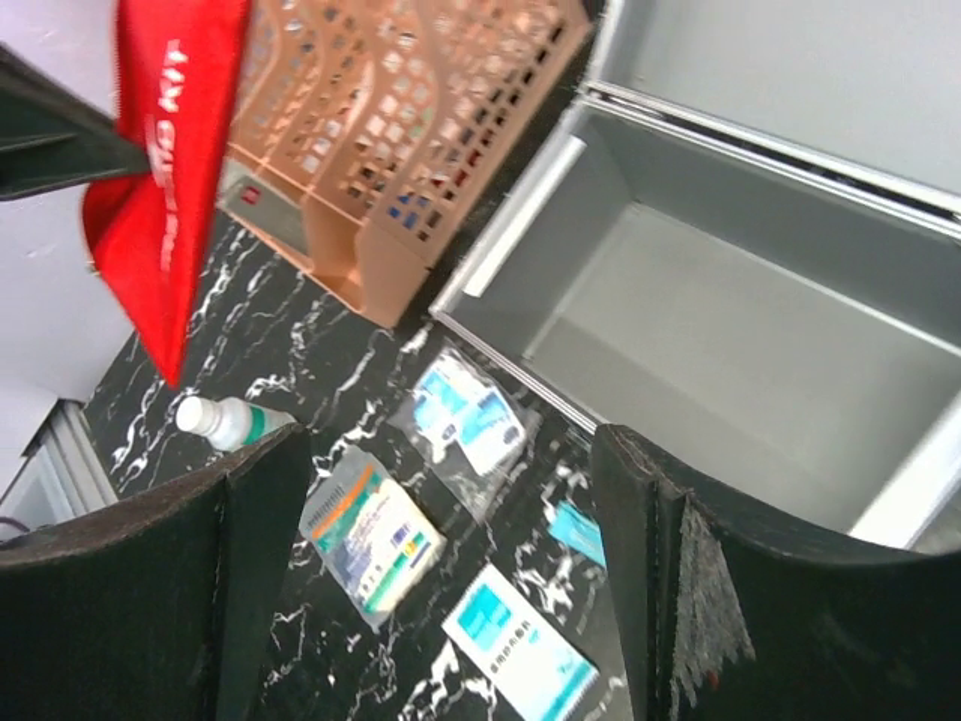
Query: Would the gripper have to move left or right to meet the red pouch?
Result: left
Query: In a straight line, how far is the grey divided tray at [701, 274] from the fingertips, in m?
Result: 0.309
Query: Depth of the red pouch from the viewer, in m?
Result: 0.243
